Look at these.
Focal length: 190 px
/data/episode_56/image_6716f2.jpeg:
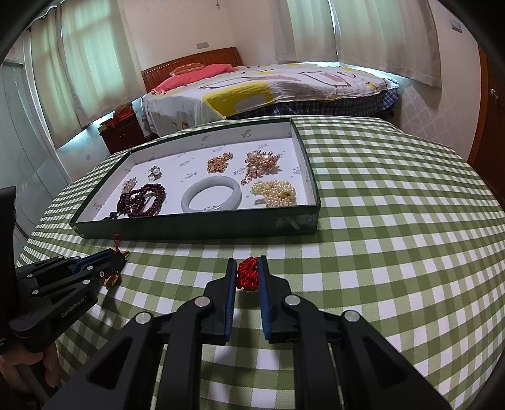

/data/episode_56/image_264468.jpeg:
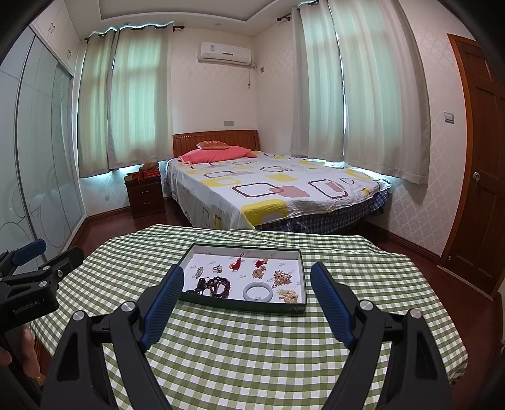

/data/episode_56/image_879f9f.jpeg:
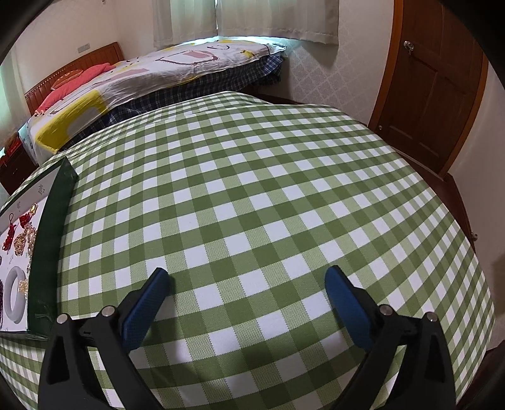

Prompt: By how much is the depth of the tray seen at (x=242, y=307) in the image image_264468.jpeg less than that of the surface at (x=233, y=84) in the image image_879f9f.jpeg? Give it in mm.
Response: 403

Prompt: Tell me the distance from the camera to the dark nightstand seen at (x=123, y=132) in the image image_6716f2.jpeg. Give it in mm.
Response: 1653

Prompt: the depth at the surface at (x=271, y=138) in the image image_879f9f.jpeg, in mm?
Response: 203

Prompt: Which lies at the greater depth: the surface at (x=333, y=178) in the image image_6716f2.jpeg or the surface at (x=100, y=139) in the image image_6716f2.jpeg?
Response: surface at (x=100, y=139) in the image image_6716f2.jpeg

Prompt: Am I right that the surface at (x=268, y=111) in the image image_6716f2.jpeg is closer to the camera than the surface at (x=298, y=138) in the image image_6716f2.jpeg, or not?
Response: No.

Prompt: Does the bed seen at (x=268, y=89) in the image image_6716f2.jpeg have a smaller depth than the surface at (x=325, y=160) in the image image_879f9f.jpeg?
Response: No.

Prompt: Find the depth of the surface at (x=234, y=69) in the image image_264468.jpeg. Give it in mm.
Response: 2427

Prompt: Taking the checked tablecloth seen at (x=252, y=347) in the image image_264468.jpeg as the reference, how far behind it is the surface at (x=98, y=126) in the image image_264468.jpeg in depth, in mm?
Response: 1391

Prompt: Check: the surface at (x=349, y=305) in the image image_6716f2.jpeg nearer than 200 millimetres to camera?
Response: Yes.

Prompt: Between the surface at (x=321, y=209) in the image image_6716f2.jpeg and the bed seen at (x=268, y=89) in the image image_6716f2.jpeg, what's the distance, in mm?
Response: 506

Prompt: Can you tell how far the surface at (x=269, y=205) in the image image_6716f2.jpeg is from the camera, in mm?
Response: 182

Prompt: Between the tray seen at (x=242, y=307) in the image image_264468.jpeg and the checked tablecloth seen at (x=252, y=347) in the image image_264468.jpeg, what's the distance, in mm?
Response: 98

